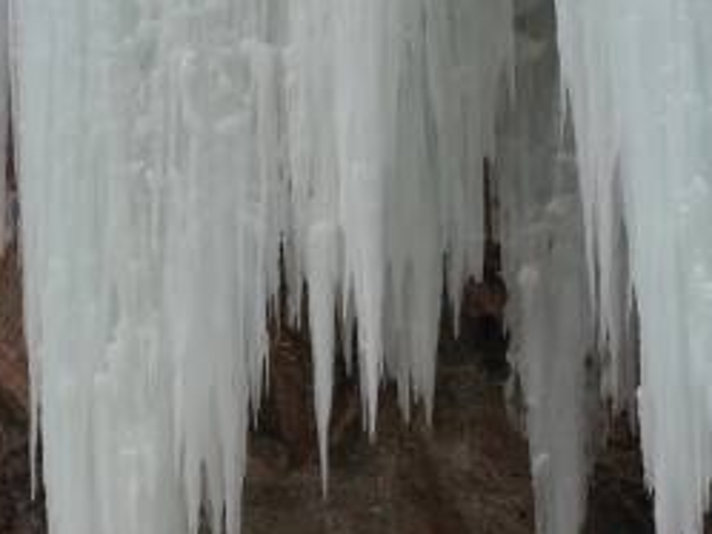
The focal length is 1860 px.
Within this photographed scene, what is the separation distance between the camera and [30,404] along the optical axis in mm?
5829

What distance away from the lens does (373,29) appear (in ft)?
15.7

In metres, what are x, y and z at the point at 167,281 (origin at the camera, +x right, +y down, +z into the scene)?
(-0.52, 0.04, 5.12)

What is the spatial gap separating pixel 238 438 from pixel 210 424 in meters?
0.09

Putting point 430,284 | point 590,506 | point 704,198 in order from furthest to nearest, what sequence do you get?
point 590,506 > point 430,284 > point 704,198

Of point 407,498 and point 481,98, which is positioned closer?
point 481,98

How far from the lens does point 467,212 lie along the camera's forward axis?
5068mm

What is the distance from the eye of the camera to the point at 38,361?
539 cm

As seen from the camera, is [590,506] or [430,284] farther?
[590,506]

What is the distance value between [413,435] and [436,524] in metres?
0.37

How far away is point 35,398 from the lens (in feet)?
17.8

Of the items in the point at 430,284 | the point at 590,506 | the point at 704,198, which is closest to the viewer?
the point at 704,198

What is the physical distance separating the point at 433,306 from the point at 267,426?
126cm

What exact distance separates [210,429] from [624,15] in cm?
168

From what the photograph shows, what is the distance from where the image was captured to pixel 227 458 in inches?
200

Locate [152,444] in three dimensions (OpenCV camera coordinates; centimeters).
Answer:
(-56, 49, 514)

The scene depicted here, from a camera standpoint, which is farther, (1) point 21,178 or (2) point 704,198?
(1) point 21,178

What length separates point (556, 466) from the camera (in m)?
5.35

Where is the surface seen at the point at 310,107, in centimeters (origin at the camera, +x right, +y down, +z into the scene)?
(-12, -43, 495)

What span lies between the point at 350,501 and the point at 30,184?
65.3 inches

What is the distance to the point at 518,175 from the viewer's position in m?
5.24

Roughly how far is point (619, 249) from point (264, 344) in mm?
1004

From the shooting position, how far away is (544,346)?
17.4ft
